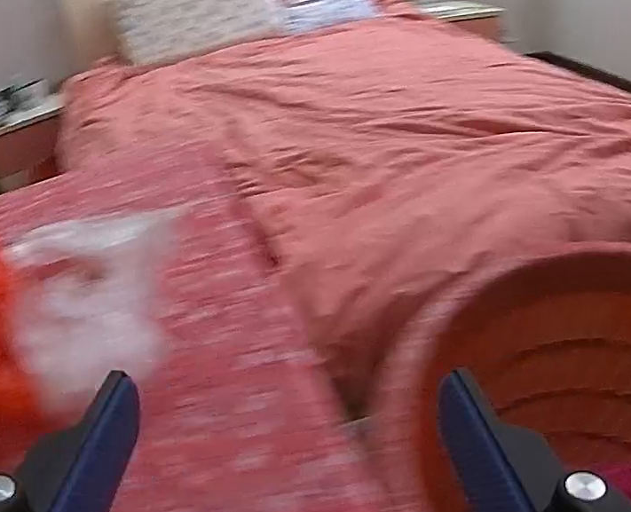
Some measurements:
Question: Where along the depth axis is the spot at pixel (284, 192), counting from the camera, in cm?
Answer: 96.1 cm

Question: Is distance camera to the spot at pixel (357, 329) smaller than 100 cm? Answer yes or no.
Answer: yes

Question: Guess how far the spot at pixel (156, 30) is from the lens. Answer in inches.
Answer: 78.0 in

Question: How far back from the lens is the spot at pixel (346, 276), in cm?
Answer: 73.1 cm

